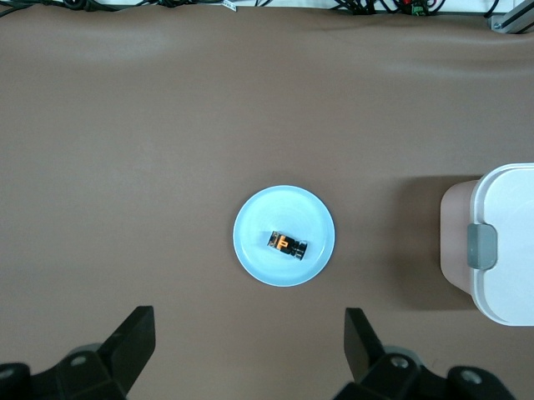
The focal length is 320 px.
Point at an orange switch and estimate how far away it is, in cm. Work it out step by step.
Pixel: (288, 243)
Opposite edges: (269, 238), (304, 251)
Apparent size = sqrt((304 - 269)**2 + (251 - 238)**2) = 37 px
Actual size ~ 6.6 cm
Depth = focal length * actual size / apparent size = 320 * 6.6 / 37 = 57.1 cm
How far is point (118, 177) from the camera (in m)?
0.603
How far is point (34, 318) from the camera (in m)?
0.605
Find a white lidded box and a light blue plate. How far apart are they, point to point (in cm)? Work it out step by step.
White lidded box: at (509, 217), depth ~ 45.9 cm
Light blue plate: at (254, 226), depth ~ 60.4 cm
Offset across the image ~ 37.1 cm
Depth offset = 60.4 - 45.9 = 14.5 cm
Distance = sqrt(offset across the image**2 + depth offset**2) = sqrt(37.1**2 + 14.5**2) = 39.8 cm
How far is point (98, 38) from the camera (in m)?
0.598
